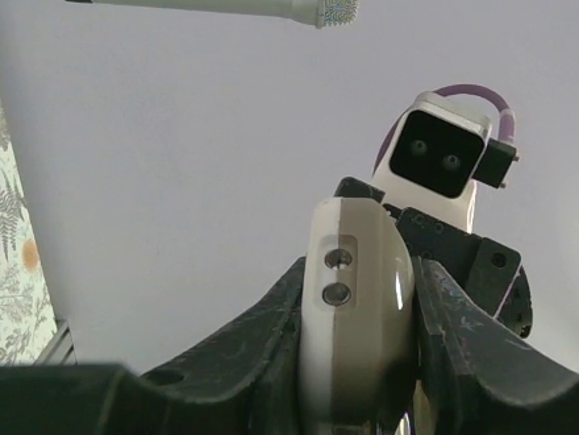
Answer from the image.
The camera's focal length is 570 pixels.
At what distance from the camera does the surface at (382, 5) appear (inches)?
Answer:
28.8 in.
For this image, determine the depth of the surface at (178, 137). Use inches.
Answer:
31.1 in.
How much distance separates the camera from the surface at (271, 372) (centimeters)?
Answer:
7.8 cm.
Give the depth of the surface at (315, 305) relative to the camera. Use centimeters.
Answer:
10.3 cm.
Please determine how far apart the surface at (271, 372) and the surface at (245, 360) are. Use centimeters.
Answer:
0.7 cm.
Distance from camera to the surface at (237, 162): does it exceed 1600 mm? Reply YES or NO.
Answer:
NO.
